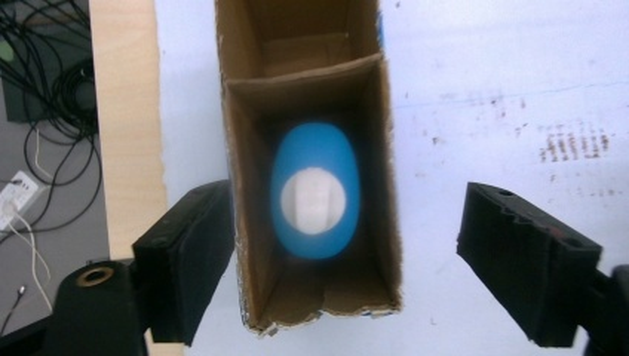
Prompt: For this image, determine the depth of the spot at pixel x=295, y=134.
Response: 20.0 cm

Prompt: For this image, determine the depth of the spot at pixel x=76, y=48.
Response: 103.3 cm

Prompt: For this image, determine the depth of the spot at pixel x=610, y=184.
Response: 34.4 cm

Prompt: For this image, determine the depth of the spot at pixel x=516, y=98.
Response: 34.8 cm

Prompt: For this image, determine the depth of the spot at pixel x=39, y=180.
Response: 106.4 cm

